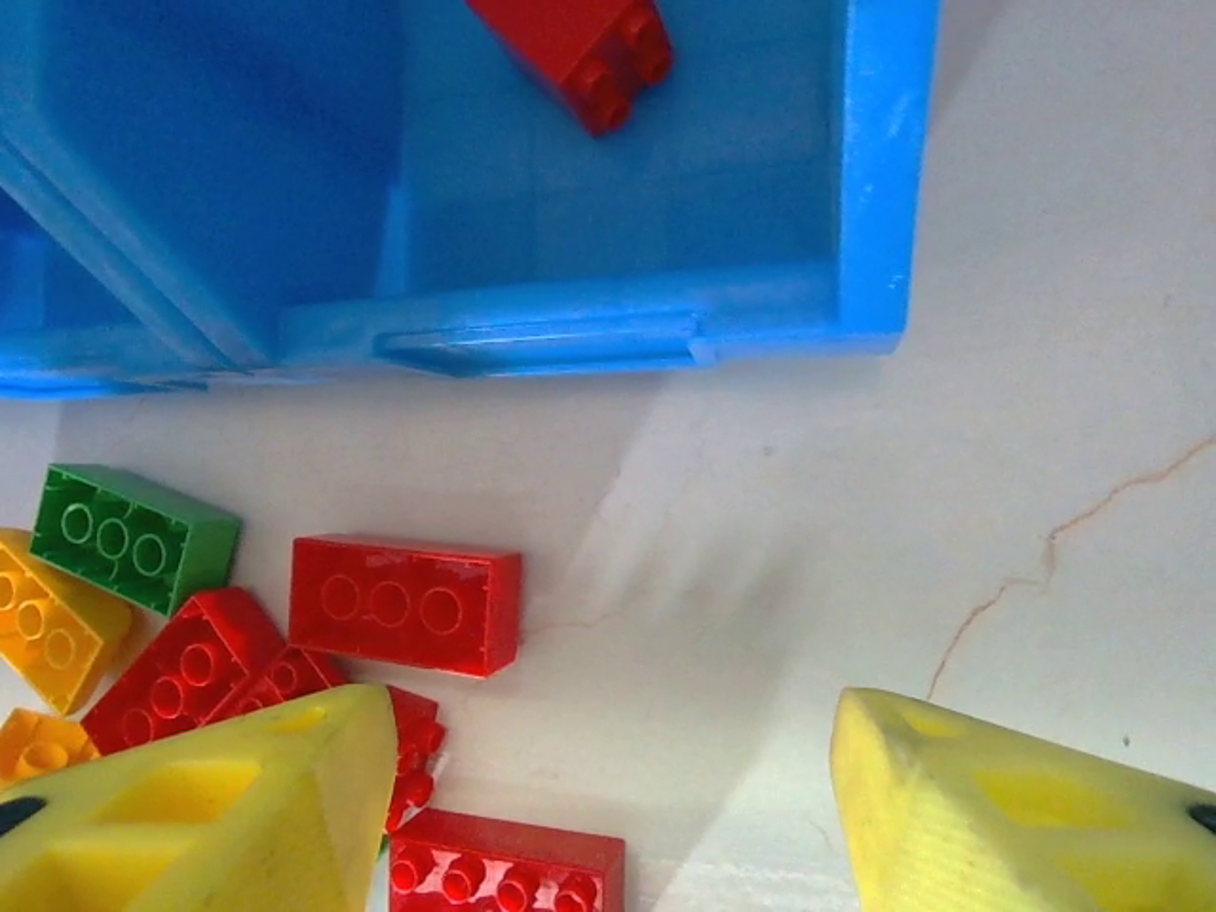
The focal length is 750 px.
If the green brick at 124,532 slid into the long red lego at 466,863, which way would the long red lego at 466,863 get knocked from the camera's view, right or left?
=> right
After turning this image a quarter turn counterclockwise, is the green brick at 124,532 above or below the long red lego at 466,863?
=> below
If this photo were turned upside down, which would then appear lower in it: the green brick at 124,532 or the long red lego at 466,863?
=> the green brick
